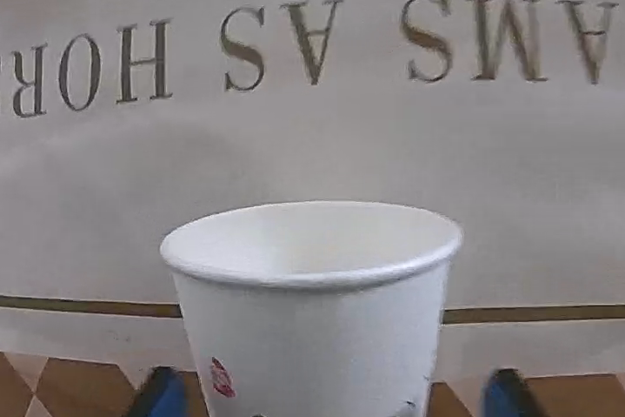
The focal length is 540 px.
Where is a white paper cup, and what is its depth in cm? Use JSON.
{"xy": [315, 377], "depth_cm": 10.7}
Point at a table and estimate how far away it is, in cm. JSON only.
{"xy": [598, 204], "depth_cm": 15.5}
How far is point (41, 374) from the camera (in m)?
0.193
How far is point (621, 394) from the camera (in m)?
0.161
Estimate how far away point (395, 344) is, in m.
0.111
